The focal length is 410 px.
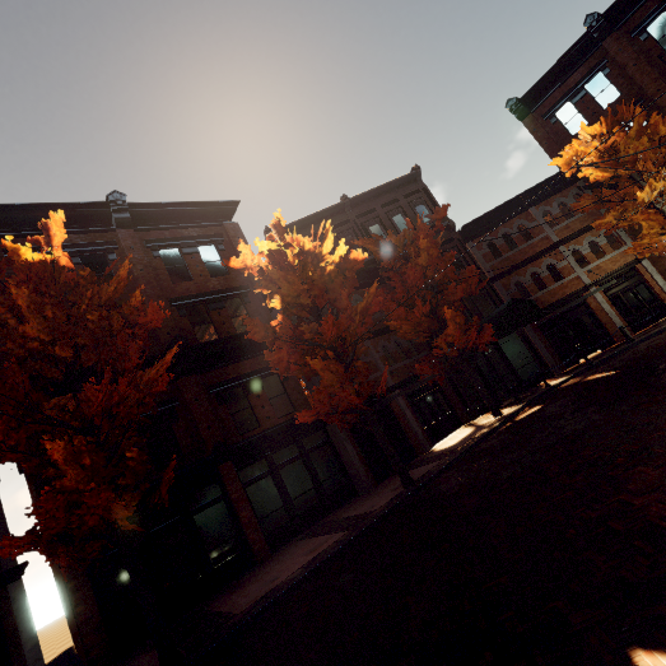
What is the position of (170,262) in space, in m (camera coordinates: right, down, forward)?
(-7.17, -3.08, 17.48)

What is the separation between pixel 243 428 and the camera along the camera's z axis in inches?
621

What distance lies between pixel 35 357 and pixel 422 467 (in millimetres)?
14165

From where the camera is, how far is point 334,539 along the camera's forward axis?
11958 mm

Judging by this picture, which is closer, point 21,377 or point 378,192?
point 21,377

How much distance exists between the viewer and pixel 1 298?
843 cm

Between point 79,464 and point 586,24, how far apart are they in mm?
30054

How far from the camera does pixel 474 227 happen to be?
24.5 m

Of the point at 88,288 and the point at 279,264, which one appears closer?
the point at 88,288

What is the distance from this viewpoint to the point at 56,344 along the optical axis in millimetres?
9025

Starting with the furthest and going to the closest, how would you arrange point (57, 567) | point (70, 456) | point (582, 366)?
point (582, 366), point (57, 567), point (70, 456)

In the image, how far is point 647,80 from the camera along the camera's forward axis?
21.4 metres

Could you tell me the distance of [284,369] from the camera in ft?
45.8

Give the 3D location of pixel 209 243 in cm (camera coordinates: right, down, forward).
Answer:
(-591, -426, 1908)

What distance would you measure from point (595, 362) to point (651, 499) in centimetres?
1597

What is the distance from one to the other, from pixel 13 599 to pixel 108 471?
466 cm

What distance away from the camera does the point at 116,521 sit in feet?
26.5

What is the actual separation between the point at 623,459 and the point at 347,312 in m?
8.03

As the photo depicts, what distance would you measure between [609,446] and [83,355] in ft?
38.1

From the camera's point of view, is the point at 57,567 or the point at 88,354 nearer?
the point at 88,354

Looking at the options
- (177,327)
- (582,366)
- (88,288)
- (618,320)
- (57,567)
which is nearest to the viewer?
(88,288)

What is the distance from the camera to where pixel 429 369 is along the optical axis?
19212mm

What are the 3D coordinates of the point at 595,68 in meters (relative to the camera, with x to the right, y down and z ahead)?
(14.27, -14.47, 22.81)
